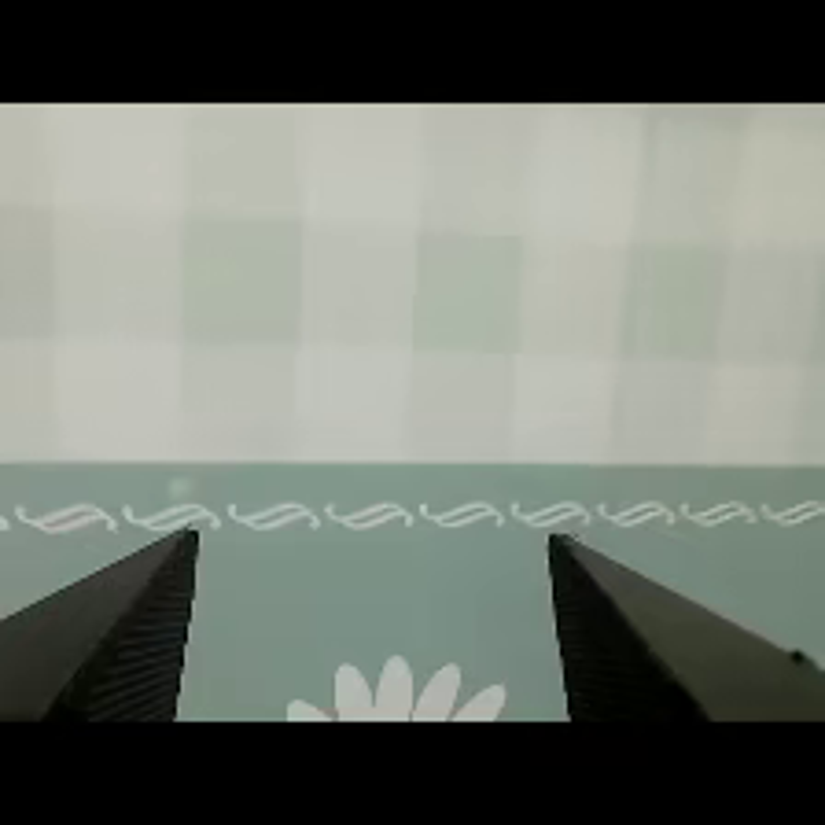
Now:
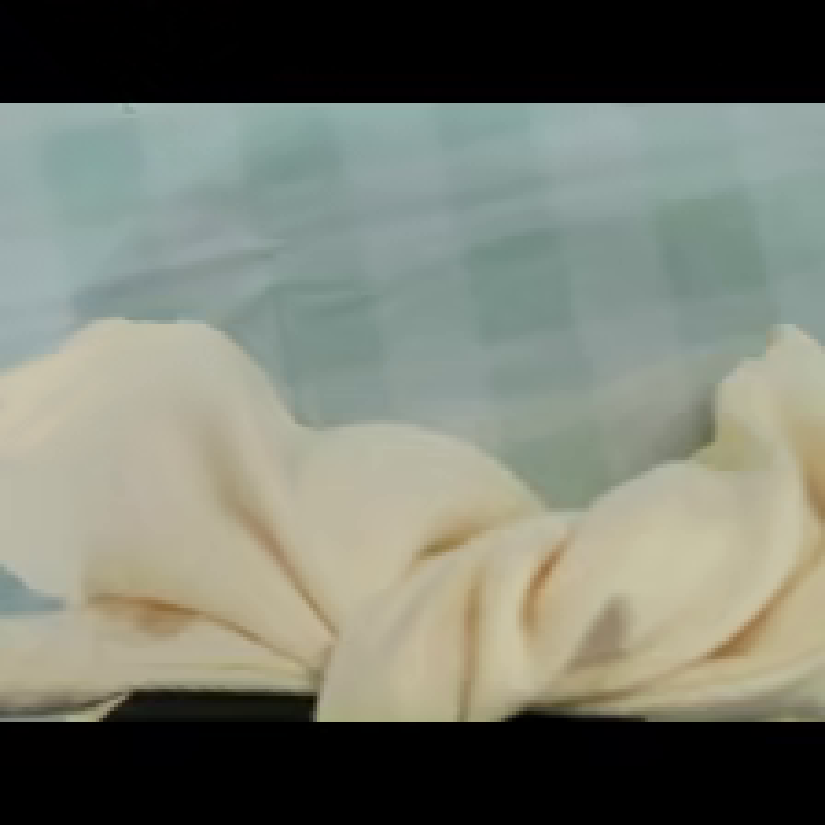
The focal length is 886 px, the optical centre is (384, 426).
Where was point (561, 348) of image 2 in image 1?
out of view
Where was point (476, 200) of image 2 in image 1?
out of view
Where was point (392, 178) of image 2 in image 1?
out of view
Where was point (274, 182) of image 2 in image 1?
out of view
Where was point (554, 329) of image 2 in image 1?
out of view
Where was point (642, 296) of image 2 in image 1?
out of view
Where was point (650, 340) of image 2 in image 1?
out of view
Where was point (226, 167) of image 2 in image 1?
out of view
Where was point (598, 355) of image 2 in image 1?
out of view
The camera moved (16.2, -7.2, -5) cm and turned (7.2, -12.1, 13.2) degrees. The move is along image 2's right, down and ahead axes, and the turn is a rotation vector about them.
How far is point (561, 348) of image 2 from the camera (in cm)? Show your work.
Same point in image 1: out of view, so can't triangulate
Depth by eye ≈ 35.7 cm
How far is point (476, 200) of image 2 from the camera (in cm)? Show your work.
Same point in image 1: out of view, so can't triangulate
Depth by eye ≈ 35.7 cm
